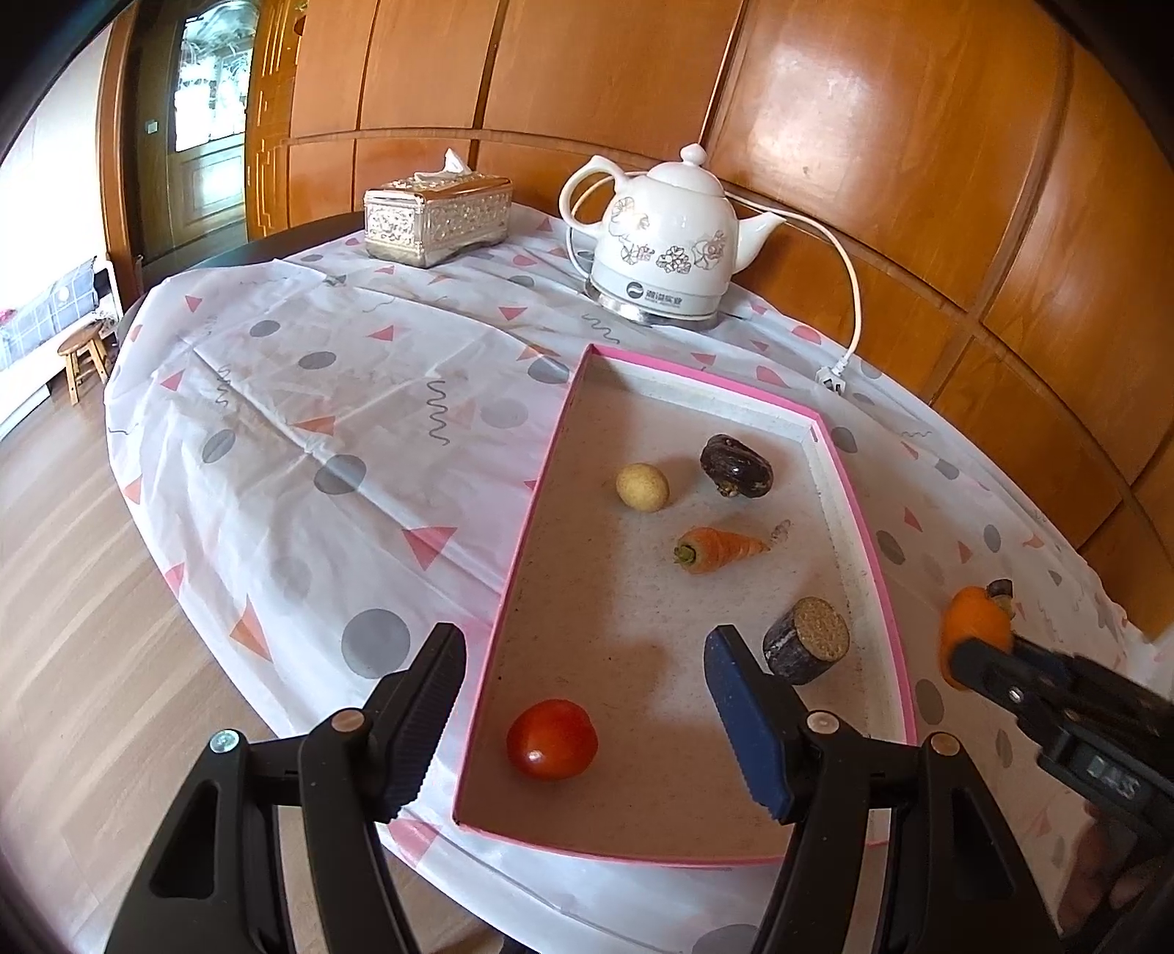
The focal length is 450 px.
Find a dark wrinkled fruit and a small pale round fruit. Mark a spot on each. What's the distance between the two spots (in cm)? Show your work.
Dark wrinkled fruit: at (731, 465), depth ≈ 23.9 cm
Small pale round fruit: at (642, 485), depth ≈ 22.5 cm
Offset across the image ≈ 5.4 cm
Depth offset = 23.9 − 22.5 = 1.4 cm
Total distance = √(offset across the image² + depth offset²) = √(5.4² + 1.4²) = 5.6 cm
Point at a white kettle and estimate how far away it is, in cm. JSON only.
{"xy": [670, 236], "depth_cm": 35.8}
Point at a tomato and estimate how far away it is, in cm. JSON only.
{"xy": [552, 743], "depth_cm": 12.9}
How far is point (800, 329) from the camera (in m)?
0.46
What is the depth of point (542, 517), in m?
0.22
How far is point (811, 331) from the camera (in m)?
0.45
